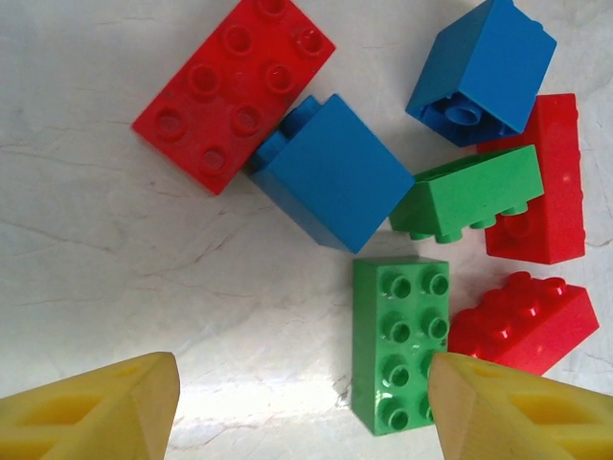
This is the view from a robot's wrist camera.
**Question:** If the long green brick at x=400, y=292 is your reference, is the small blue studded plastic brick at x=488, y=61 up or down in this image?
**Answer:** Up.

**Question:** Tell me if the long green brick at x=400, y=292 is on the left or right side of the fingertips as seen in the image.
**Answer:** Right.

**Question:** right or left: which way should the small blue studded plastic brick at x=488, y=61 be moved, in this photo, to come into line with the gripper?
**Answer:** Left.

